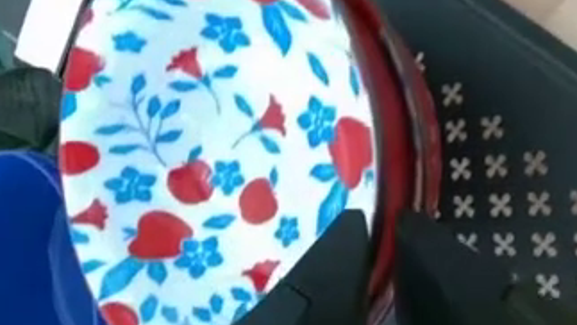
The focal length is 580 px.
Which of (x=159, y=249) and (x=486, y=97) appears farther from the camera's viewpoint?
(x=159, y=249)

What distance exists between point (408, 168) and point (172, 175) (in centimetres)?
9.1

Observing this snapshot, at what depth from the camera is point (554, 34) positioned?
0.273 metres

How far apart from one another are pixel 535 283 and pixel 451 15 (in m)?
0.079

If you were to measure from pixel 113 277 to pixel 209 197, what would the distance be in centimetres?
3.8

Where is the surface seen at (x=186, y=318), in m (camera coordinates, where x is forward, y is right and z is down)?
(0.173, -0.029, 0.045)

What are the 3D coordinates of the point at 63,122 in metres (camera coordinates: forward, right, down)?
(0.187, -0.071, -0.013)

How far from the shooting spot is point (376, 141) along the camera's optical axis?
4.73 inches

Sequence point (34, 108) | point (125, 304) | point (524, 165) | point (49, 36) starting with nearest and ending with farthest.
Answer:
point (524, 165) < point (125, 304) < point (34, 108) < point (49, 36)

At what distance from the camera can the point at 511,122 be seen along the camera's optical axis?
156 mm

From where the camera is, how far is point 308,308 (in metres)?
0.068

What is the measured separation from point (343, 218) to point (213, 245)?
3.64 inches

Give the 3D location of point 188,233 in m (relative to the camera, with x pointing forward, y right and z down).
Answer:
(0.188, -0.031, 0.022)

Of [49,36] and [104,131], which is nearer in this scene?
[104,131]

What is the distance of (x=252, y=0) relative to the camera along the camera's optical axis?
0.533 ft

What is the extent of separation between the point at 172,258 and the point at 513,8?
0.694 ft

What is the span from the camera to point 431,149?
0.454 feet

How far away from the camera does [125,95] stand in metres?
0.188

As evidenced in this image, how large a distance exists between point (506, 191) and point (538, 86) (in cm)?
3.0

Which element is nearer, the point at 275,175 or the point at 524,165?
the point at 524,165

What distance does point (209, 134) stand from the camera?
18.9 centimetres

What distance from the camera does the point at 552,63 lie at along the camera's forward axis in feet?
0.490

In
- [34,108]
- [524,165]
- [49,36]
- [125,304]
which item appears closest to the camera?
[524,165]
